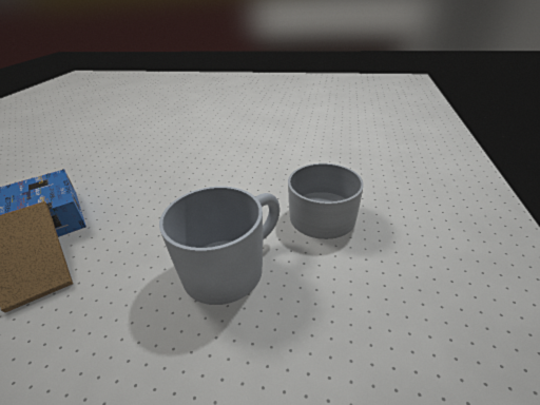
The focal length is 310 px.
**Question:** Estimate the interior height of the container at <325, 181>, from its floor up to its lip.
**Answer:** about 1.3 inches

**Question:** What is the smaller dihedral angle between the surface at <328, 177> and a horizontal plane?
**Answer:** about 88 deg

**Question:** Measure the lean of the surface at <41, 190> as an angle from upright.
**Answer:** about 90 deg

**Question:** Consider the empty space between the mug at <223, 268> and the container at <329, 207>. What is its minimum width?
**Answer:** about 0.7 inches

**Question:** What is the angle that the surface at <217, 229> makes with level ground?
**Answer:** about 86 deg

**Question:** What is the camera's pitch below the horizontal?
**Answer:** about 36 deg

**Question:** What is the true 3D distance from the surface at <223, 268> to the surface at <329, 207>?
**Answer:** about 4.2 inches

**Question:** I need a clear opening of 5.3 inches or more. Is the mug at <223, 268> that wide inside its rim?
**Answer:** no

